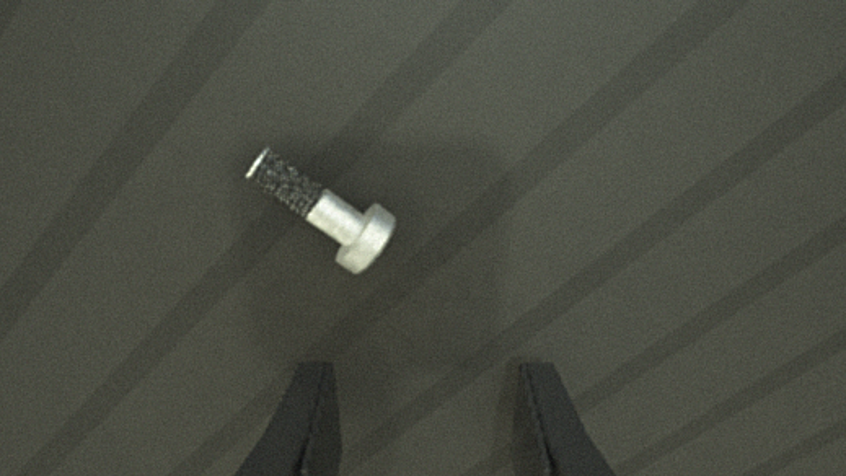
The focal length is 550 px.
The bolt has a depth from the camera of 85 millimetres.
The point at (256,155) has a depth from the camera of 88 millimetres.
The lateral offset of the bolt from the gripper fingertips is 15 millimetres left.
To line the gripper up with the point at (256,155), it needs to move 27 millimetres left.
